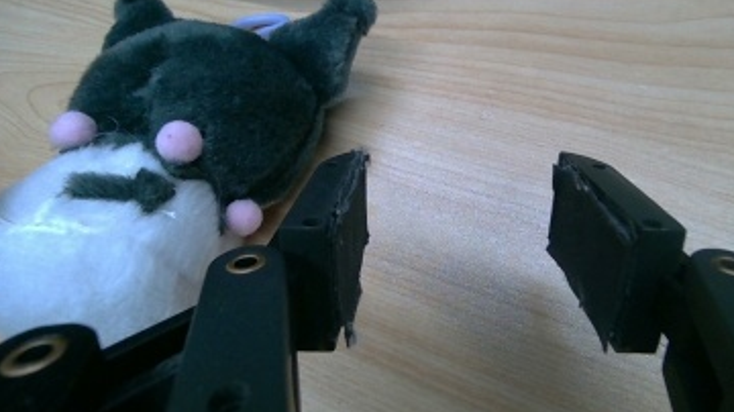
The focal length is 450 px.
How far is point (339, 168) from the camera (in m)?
0.095
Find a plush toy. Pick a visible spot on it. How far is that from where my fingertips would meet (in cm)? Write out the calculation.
Where the fingertips would meet: at (458, 197), depth ≈ 11.2 cm
Plush toy: at (186, 131), depth ≈ 10.9 cm
Forward = object depth − fingertip depth = 10.9 − 11.2 = -0.3 cm
Right of the fingertips ≈ -6.7 cm
Down from the fingertips ≈ -1.6 cm
Total distance = √(forward² + right² + down²) = √((-0.3)² + (-6.7)² + (-1.6)²) = 6.9 cm
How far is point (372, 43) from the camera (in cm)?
18.4
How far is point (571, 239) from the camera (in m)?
0.093
